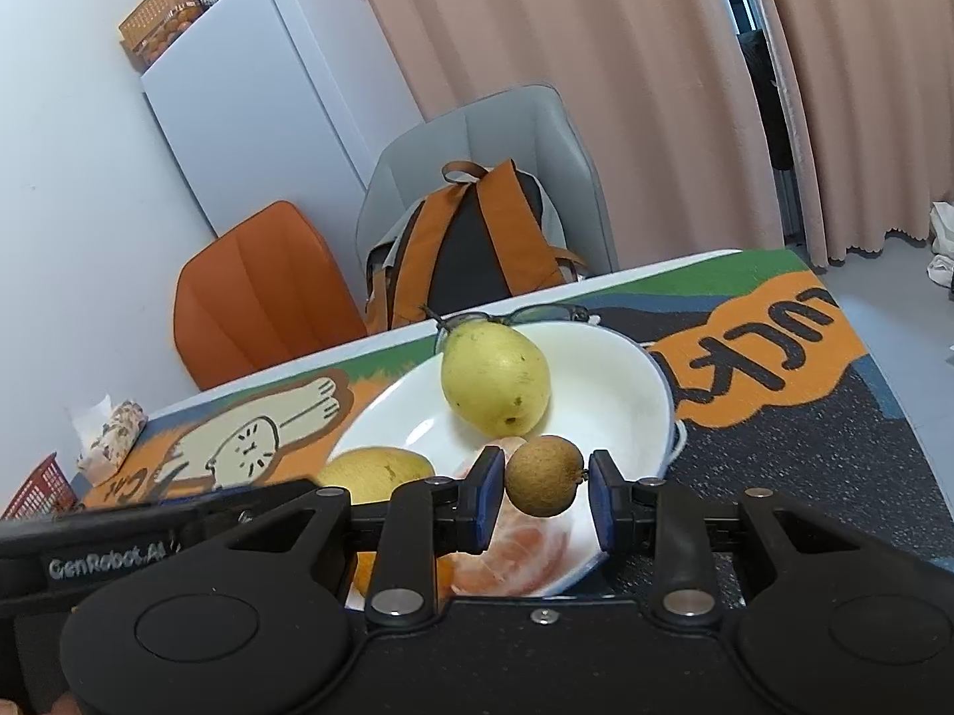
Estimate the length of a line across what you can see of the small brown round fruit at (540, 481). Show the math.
Real size ≈ 2.5 cm
Endpoints: (525, 514), (561, 437)
Apparent size = √((561 - 525)² + (514 - 437)²) = 85 px
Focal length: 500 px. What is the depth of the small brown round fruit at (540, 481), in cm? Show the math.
Distance from the camera = focal length · real size / apparent size = 500 · 2.5 / 85 = 14.7 cm
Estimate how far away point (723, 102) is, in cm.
124.6
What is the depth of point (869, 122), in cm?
117.1
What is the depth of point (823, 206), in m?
1.373
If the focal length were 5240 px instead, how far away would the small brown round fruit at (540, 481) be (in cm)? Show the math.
Distance from the camera = focal length · real size / apparent size = 5240 · 2.5 / 85 = 154.1 cm
